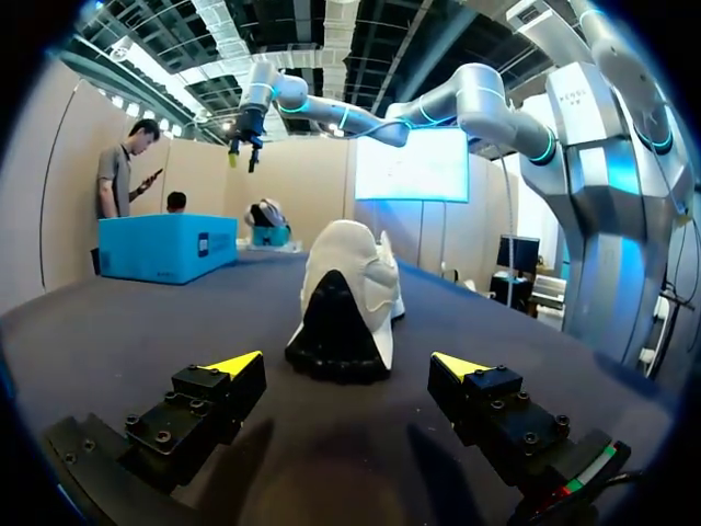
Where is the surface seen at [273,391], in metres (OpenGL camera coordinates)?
(-0.054, -0.089, -0.144)

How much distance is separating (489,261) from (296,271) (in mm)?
2455

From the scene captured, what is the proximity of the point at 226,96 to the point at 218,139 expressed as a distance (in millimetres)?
1295

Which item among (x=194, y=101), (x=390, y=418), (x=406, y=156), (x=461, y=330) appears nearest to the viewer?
(x=390, y=418)

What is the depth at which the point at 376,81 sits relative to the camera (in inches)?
165.31

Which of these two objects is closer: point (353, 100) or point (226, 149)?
point (226, 149)

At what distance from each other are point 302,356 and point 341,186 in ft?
7.702

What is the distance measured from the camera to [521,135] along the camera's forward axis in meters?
0.367

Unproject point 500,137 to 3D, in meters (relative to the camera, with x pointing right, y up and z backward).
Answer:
(0.348, 0.301, -0.384)

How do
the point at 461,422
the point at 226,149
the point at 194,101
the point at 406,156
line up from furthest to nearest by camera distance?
1. the point at 194,101
2. the point at 226,149
3. the point at 406,156
4. the point at 461,422

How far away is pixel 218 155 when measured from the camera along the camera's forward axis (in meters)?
2.246

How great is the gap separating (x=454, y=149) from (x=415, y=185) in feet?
1.504

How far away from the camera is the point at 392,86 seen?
167.52 inches

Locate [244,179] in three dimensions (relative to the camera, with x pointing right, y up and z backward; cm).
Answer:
(-123.3, 106.4, -242.1)

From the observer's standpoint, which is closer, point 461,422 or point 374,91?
point 461,422

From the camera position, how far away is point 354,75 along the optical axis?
4.026m

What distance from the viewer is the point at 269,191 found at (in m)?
2.407

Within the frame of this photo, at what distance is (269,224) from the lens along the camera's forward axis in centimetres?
187.6

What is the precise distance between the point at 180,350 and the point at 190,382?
156 mm

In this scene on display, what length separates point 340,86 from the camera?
4153 mm

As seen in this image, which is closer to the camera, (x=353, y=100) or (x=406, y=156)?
(x=406, y=156)

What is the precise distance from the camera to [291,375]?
16.8cm

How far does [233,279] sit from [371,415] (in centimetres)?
42.8
